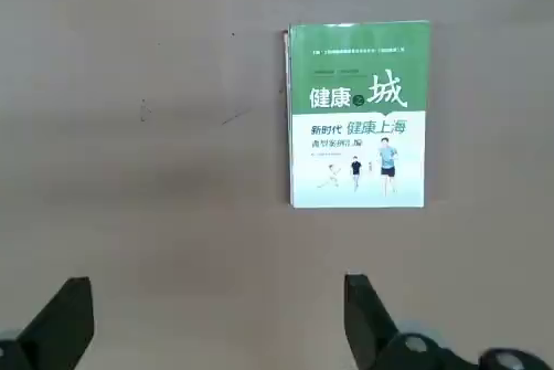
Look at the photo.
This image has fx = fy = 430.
The gripper is lined up with the green-and-white cover at [358, 76] once it moves 15.0 cm to the right and 7.4 cm up.
To be level with the green-and-white cover at [358, 76], the gripper must still advance 39.9 cm.
